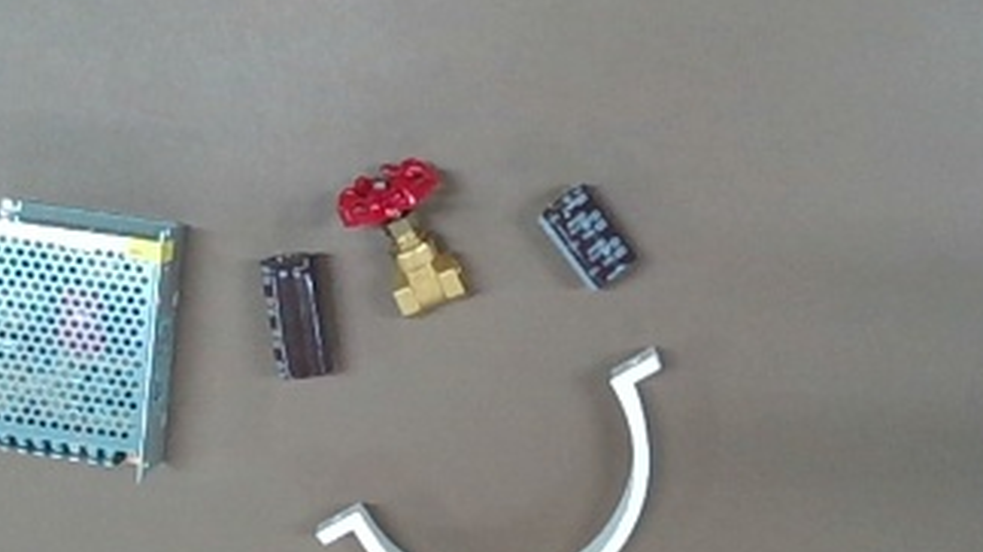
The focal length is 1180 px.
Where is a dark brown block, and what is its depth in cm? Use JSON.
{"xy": [301, 316], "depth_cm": 59.7}
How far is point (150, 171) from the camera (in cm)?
61.0
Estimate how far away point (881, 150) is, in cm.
59.3
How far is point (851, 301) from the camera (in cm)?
60.6
